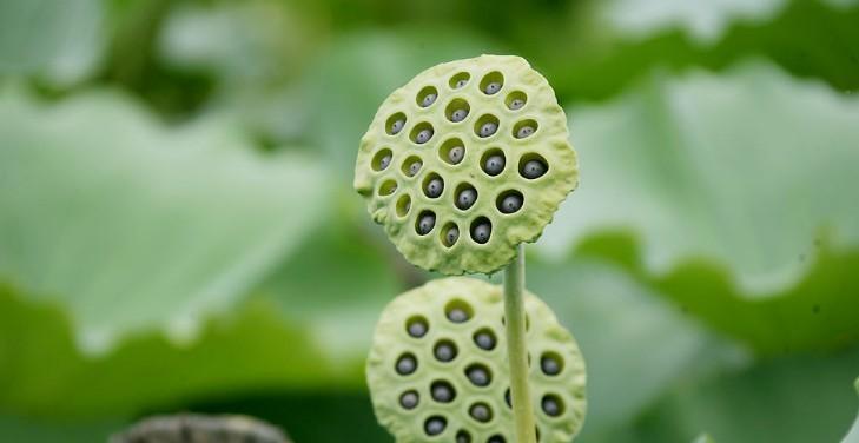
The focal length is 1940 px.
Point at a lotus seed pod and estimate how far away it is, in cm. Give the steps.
Position in the image: (468, 152)
Edges: (395, 244), (543, 79)
Span in pixels = sqrt((543 - 395)**2 + (244 - 79)**2) = 222 px
Physical span ~ 10.3 cm
Distance = focal length * physical span / span in pixels = 1940 * 10.3 / 222 = 90.0 cm
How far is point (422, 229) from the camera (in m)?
0.901
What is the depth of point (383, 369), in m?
1.036
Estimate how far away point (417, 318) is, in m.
1.044
